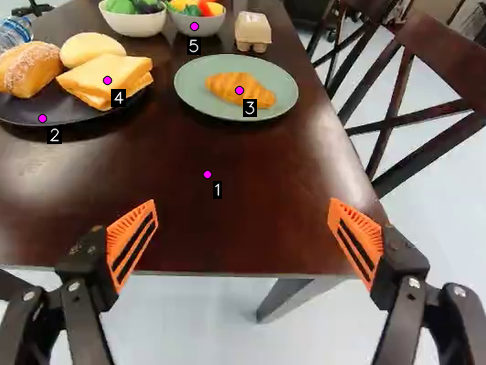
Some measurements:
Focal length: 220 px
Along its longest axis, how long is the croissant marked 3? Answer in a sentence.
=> The estimate for the length of the croissant marked 3 is 138 mm.
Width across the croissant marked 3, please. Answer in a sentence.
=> A grasp on the croissant marked 3 requires a jaw opening of about 65 mm.
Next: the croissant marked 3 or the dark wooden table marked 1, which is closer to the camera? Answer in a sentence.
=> In the depth comparison of the croissant marked 3 and the dark wooden table marked 1, the closer one is the dark wooden table.
